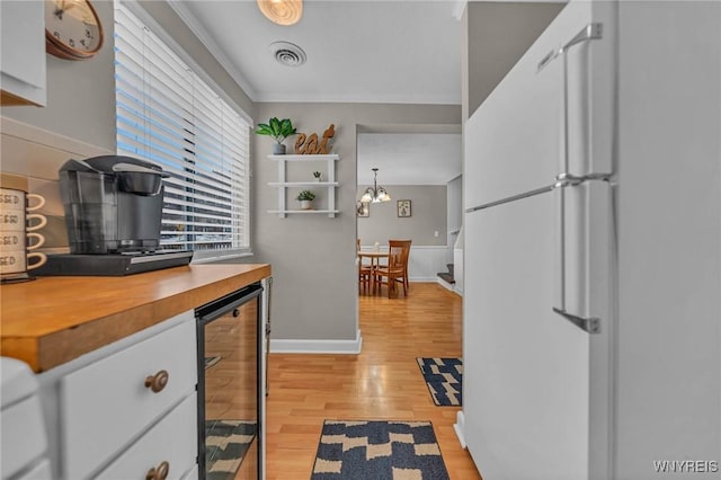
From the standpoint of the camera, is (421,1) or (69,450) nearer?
(69,450)

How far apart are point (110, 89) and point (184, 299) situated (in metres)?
1.20

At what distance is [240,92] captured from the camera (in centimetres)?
278

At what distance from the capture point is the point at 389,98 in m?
3.11

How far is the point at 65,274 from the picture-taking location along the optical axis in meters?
0.90

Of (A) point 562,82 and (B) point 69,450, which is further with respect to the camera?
(A) point 562,82

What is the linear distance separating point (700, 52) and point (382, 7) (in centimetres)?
160

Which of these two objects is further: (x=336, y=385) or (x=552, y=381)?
(x=336, y=385)

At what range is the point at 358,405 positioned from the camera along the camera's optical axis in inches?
84.7

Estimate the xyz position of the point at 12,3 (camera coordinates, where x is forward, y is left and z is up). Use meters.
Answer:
(0.71, 0.74, 0.50)

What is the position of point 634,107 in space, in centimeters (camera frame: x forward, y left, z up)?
(72, -59, 29)

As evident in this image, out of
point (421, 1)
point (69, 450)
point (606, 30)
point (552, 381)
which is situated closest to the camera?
point (69, 450)

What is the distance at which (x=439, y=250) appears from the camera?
26.4 feet

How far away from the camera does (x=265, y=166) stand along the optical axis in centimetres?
314

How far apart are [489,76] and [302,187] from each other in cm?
185

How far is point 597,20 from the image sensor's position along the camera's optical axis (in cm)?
70

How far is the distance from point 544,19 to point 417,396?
242 cm

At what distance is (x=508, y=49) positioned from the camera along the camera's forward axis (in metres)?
1.84

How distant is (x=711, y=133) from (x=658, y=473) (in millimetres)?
752

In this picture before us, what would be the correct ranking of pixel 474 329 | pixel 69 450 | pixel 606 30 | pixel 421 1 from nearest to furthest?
pixel 69 450 < pixel 606 30 < pixel 474 329 < pixel 421 1

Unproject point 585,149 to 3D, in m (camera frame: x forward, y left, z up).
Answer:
(0.71, -0.48, 0.19)

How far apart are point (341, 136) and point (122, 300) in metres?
2.76

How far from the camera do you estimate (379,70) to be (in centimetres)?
264
